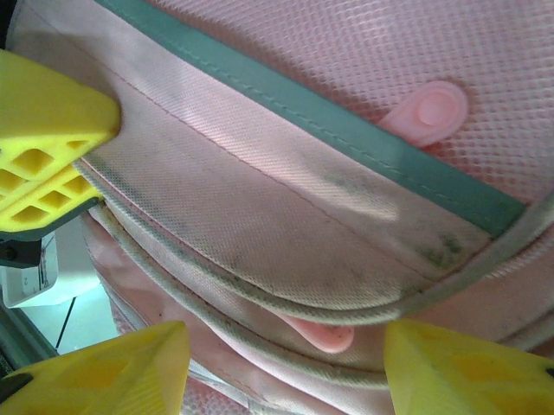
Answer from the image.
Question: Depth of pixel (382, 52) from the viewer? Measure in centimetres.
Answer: 8.4 cm

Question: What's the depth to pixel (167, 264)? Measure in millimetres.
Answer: 112 mm

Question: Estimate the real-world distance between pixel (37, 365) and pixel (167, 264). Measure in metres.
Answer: 0.048 m

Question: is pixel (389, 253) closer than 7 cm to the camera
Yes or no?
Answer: no

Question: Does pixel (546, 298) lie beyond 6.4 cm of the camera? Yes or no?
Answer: yes

